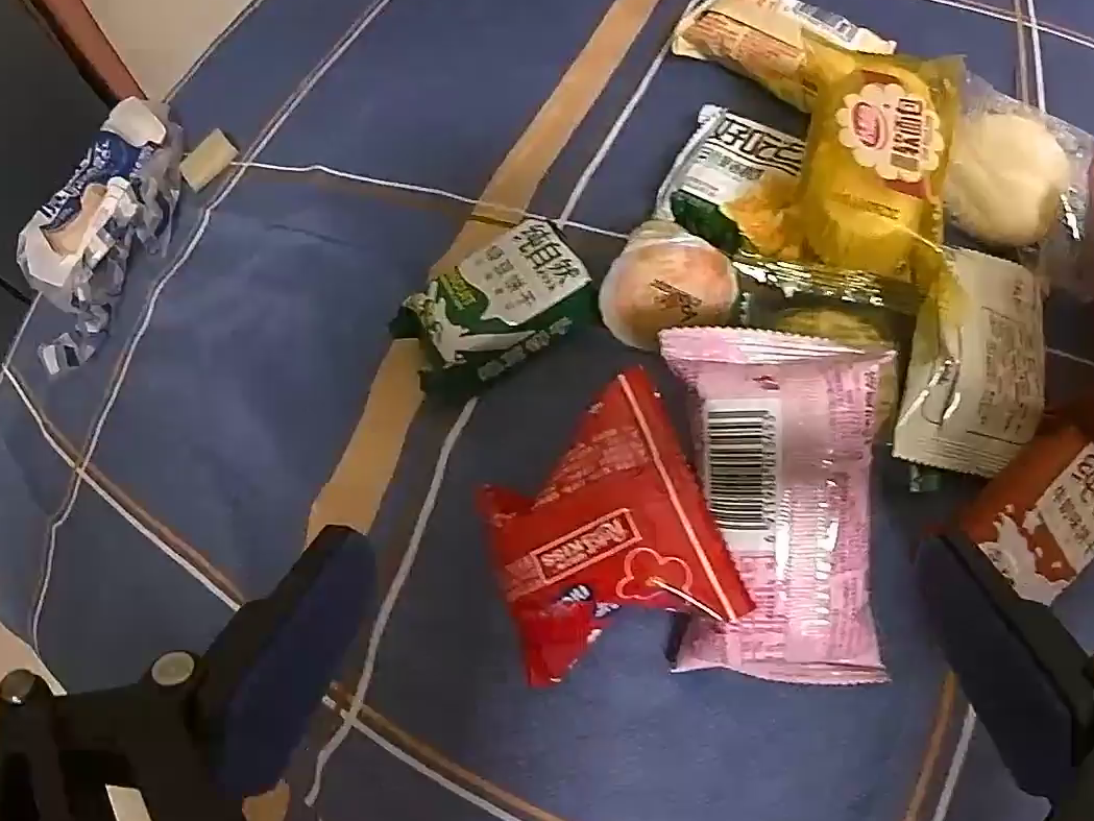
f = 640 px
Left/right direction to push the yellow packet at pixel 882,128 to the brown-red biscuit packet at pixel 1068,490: right.
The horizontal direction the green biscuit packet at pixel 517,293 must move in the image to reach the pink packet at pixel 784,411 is right.
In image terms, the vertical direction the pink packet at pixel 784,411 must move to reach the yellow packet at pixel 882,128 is up.
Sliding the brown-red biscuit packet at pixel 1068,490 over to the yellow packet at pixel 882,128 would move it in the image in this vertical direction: up.
